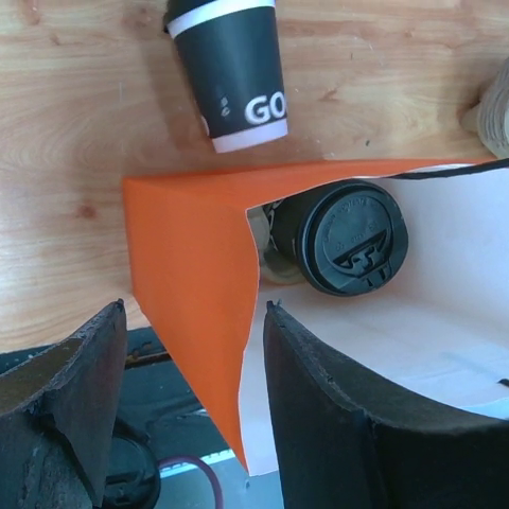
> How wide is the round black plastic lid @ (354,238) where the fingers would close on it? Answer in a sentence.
The width of the round black plastic lid @ (354,238) is 8.7 centimetres.
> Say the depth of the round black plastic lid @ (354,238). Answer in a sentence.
The distance from the camera to the round black plastic lid @ (354,238) is 34.0 centimetres.
